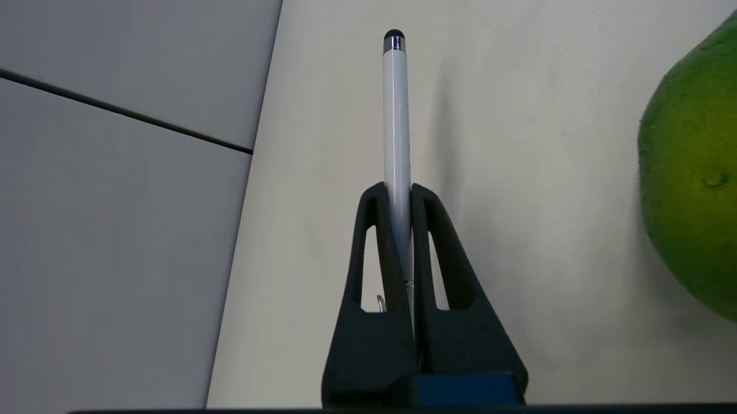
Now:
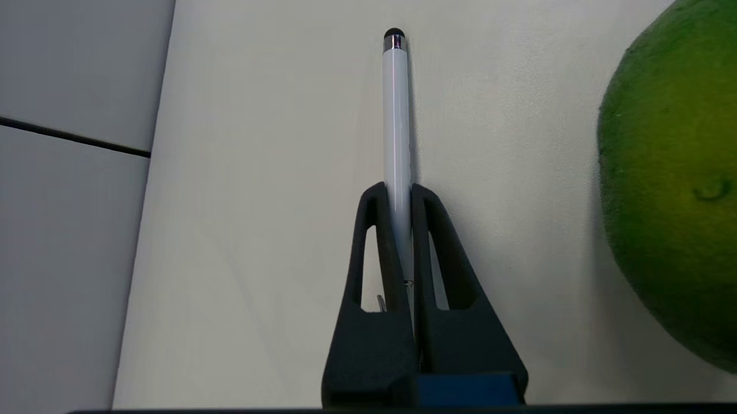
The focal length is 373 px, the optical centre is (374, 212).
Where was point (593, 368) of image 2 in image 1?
[631, 338]
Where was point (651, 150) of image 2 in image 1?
[674, 152]
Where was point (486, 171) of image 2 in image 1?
[543, 170]
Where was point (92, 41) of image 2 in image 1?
[219, 58]
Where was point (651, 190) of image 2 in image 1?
[673, 181]
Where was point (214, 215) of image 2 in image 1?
[305, 201]
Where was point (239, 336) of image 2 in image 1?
[322, 302]
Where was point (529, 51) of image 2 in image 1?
[586, 71]
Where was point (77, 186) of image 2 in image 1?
[201, 173]
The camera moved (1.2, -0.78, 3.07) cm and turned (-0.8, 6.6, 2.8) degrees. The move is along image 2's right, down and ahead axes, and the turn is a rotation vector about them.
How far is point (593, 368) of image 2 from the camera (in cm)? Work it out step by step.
In image 1: (631, 338)
Lens distortion: small
Without the rotation = (631, 338) rotated by (0.8, -6.6, -2.8) degrees = (576, 313)
Disparity in y = 313 − 368 = -55 px
Pixels from centre = 313 − 212 = 101 px
Depth = (focal length × move down − pixels from centre × move ahead) ÷ disparity = (373 × (-0.78) − 101 × 3.07) ÷ (-55) = (-290.94 − 310.07) ÷ (-55) = -601.01 ÷ (-55) = 10.9 cm
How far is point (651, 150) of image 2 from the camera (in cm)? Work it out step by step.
In image 1: (674, 152)
Lens distortion: small
Without the rotation = (674, 152) rotated by (0.8, -6.6, -2.8) degrees = (607, 139)
Disparity in x = 607 − 651 = -44 px
Pixels from centre = 607 − 374 = 233 px
Depth = (focal length × move right − pixels from centre × move ahead) ÷ disparity = (373 × 1.2 − 233 × 3.07) ÷ (-44) = (447.6 − 715.31) ÷ (-44) = -267.71 ÷ (-44) = 6.1 cm
